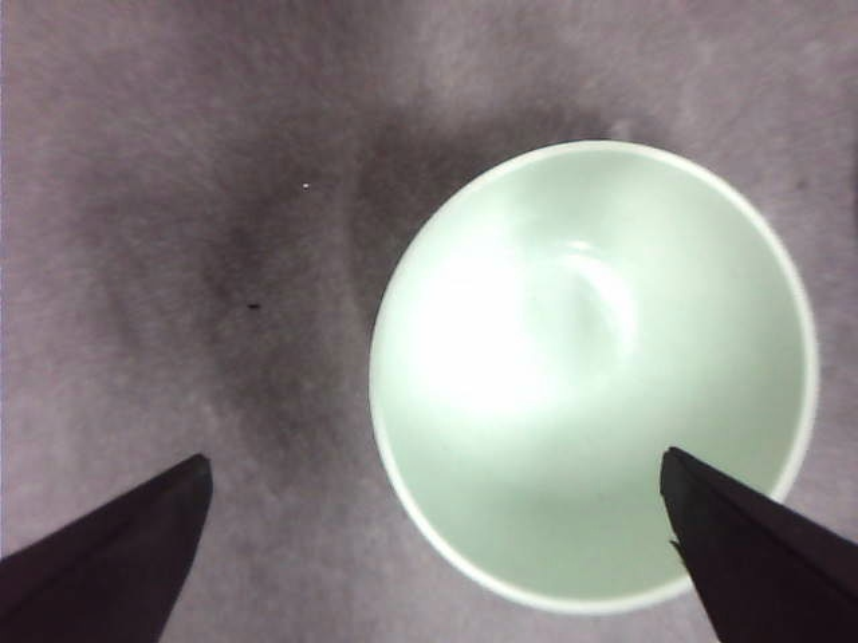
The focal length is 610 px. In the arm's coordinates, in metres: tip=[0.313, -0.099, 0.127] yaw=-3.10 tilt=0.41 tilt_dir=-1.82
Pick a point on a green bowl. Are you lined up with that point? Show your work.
Green bowl: at (593, 369)
Going straight down, the gripper lands at: (417, 426)
Gap right in the picture ≈ 0.072 m
Gap up in the picture ≈ 0.015 m
Picture right, in the arm's axes = (cos(yaw), sin(yaw)) = (cos(-3.10), sin(-3.10)) = (-0.999, -0.042)
Picture up, in the arm's axes = (-sin(yaw), cos(yaw)) = (0.042, -0.999)
Move = gap right × picture right + gap up × picture up = 0.072 × (-0.999, -0.042) + 0.015 × (0.042, -0.999) = (-0.071, -0.018) m
Target = tip + move = (0.313, -0.099) + (-0.071, -0.018) = (0.242, -0.117) m
Distance to move = √((-0.071)² + (-0.018)²) = 0.073 m
Lined up (within 0.02 m)? 0.073 ≥ 0.02, so no
